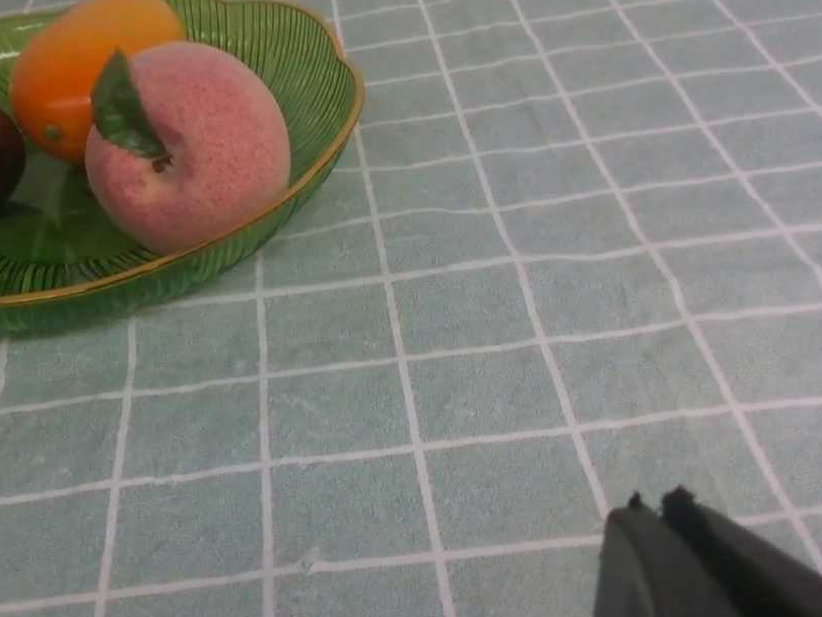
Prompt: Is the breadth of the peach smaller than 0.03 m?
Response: Nope.

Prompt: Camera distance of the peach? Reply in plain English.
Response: The peach sits about 0.320 m away.

